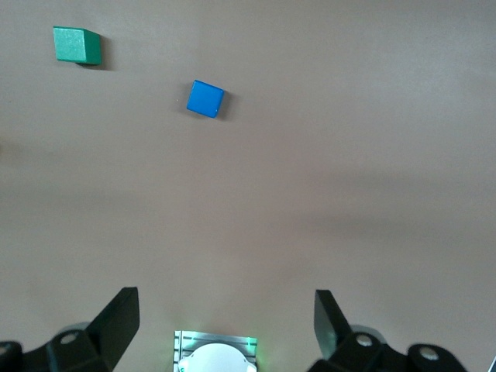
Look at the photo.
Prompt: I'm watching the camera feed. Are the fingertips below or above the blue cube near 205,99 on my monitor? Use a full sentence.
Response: The fingertips appear below the blue cube near 205,99 in the picture.

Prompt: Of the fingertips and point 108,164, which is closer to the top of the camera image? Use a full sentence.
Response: Point 108,164 is nearer the top of the camera image than the fingertips.

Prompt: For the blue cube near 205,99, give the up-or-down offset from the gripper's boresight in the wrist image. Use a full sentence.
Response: To bring the jaws onto the blue cube near 205,99 vertically in the wrist view, the gripper should travel 165mm up.

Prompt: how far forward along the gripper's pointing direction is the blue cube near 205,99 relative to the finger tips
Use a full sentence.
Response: The along-axis distance from the fingertips to the blue cube near 205,99 works out to 353mm.

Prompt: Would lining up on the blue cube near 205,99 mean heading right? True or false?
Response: false

